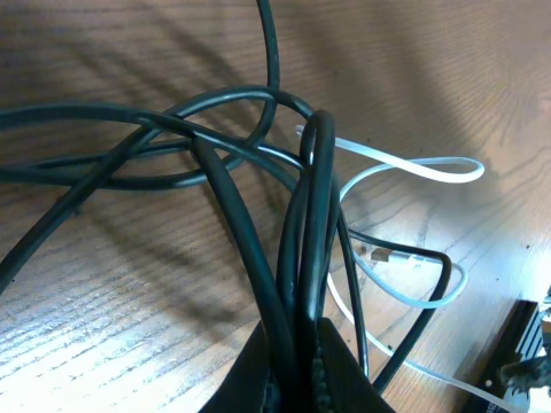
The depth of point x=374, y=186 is 26 cm.
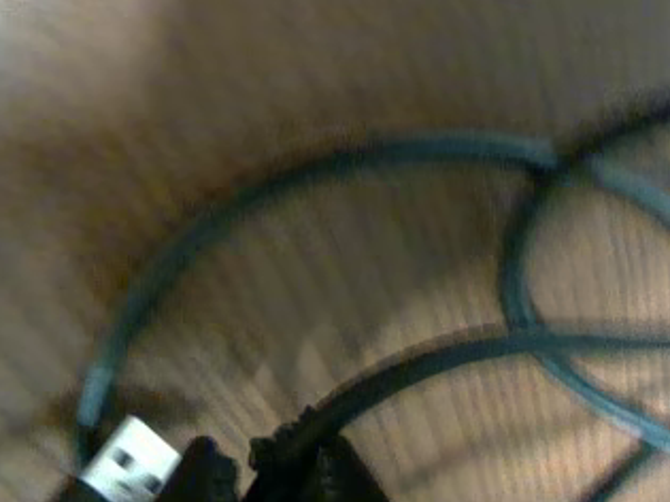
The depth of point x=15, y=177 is 8 cm.
